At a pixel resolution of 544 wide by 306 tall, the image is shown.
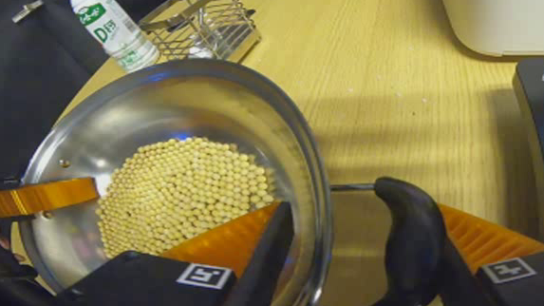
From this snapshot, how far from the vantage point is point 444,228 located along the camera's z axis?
0.321ft

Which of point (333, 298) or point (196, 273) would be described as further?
point (333, 298)

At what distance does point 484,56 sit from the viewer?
0.21m

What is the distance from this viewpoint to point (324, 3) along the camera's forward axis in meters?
0.38

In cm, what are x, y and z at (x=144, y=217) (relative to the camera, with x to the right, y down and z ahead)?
(-11.8, 6.8, 22.8)

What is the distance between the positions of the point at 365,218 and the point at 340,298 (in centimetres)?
7.0

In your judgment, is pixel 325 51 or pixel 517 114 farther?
pixel 325 51

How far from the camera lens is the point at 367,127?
231 millimetres

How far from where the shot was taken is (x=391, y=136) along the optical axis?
0.712 ft

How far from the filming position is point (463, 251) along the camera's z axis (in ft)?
0.27

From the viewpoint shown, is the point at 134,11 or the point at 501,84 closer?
the point at 501,84

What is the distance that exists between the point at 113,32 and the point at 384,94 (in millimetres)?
400

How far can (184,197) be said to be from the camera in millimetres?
225

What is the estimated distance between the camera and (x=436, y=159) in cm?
19.0

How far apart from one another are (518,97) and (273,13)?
39.4 cm

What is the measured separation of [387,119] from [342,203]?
0.299 feet

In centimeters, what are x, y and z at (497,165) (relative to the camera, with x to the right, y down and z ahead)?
(16.1, 1.8, 16.2)

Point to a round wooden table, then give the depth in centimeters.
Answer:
[394,60], 26.1 centimeters
